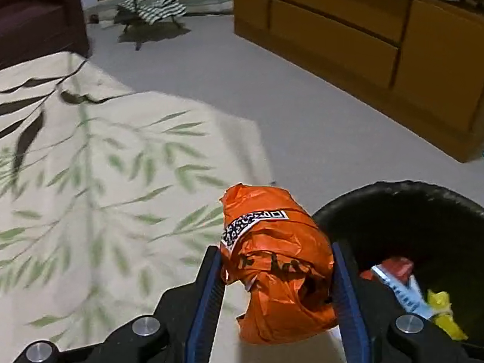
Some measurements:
far object the dark round trash bin at <461, 250> vs the leaf-patterned cloth at <40, 199>:
dark round trash bin
the orange wrapper at <276, 250> width, estimated (inches):
1.3
